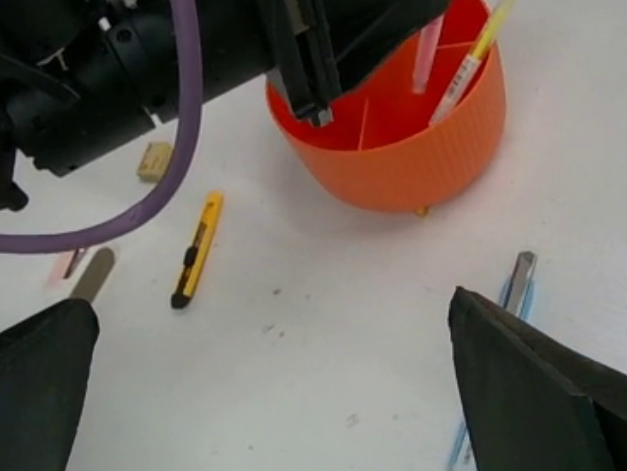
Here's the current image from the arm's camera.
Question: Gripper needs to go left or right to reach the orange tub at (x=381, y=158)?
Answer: right

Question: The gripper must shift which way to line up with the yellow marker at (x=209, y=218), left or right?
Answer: left

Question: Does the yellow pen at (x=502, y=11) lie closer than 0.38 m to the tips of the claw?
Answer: yes

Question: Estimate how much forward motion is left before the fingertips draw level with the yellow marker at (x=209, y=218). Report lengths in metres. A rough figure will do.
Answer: 0.26

